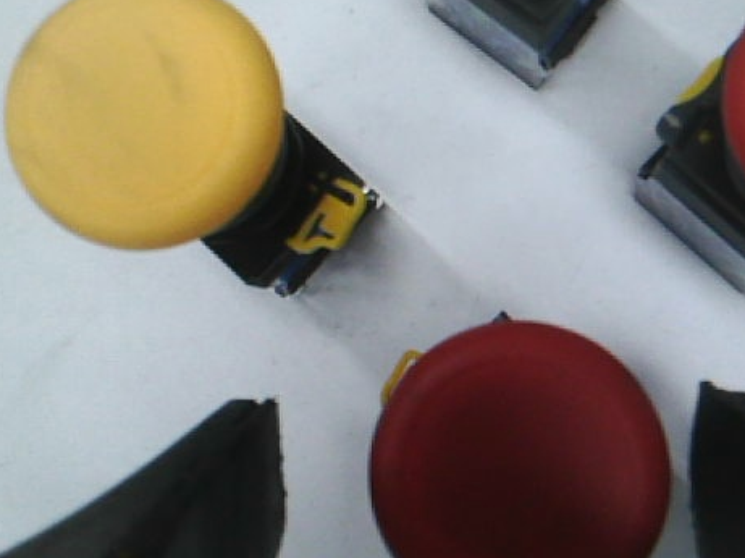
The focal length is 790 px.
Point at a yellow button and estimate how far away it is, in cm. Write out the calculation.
Location: (146, 110)
Opposite edges: (7, 114), (282, 114)
Size in pixels = 282 − 7 = 275 px
True size ≈ 3.7 cm
Depth = focal length × true size ÷ size in pixels = 790 × 3.7 ÷ 275 = 10.6 cm
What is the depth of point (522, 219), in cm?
17.8
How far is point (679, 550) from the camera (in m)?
0.169
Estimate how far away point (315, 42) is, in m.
0.185
